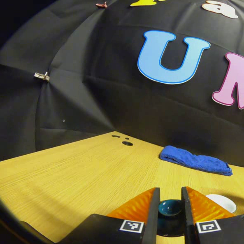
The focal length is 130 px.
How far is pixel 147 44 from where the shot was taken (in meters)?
0.618

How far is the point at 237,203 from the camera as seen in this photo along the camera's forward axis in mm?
202

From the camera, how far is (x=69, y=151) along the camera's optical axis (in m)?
0.421

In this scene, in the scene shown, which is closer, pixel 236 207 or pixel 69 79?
pixel 236 207

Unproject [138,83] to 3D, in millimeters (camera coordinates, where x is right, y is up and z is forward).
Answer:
(74, 231, 690)

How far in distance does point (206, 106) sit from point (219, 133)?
0.181m

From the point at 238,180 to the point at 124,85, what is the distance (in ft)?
2.608

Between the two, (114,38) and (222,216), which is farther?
(114,38)

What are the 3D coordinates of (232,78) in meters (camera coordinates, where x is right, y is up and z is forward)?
(0.537, 0.277, 0.477)

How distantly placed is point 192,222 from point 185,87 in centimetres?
67.4

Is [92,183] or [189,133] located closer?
[92,183]

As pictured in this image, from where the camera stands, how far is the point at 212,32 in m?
0.472

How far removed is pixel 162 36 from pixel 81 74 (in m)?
0.515

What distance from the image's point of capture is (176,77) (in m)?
0.602

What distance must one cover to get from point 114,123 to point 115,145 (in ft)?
0.837

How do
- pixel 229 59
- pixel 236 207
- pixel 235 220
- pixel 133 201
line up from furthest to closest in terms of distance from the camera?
pixel 229 59 > pixel 236 207 > pixel 133 201 > pixel 235 220

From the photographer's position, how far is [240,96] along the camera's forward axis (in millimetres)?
472

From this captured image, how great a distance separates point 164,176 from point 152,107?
43.1 centimetres

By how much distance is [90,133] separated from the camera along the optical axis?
851 millimetres

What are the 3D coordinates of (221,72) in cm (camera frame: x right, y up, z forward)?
(47.6, 31.2, 50.2)

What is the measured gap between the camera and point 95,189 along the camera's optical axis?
0.261 metres

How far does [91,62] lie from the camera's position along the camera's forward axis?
0.724 metres

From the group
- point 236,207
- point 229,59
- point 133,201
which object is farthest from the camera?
point 229,59
